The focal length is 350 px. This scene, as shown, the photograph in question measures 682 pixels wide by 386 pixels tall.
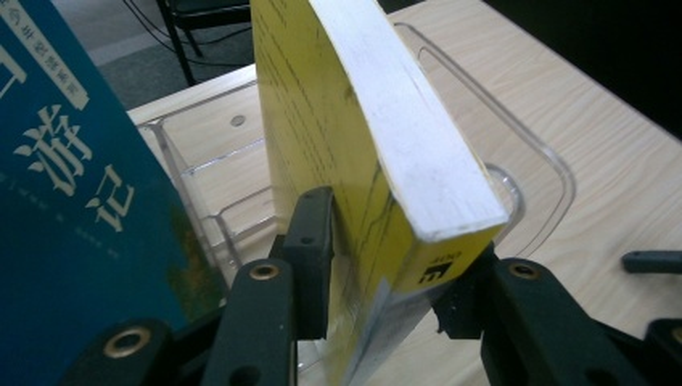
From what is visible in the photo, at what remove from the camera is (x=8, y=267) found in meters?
0.09

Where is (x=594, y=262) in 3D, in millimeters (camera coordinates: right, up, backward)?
(217, -60, -297)

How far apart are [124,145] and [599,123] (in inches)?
17.50

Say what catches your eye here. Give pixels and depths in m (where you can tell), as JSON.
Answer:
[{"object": "yellow book", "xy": [354, 161]}, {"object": "blue book", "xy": [73, 185], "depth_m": 0.121}]

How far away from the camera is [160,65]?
1.34 metres

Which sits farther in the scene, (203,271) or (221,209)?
(221,209)

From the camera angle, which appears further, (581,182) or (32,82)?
(581,182)

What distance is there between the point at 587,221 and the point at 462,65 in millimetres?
222

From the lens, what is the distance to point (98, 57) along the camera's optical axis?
1.32m

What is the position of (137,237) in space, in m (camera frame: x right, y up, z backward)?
(-0.093, -0.020, -0.159)

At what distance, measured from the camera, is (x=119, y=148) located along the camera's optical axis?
147 mm

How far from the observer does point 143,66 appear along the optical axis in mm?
1334

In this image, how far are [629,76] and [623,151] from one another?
0.839 feet

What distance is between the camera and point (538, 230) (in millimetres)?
195

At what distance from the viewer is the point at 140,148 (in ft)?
0.54

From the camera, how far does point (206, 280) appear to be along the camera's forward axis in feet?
0.75

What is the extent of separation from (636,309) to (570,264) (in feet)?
0.18
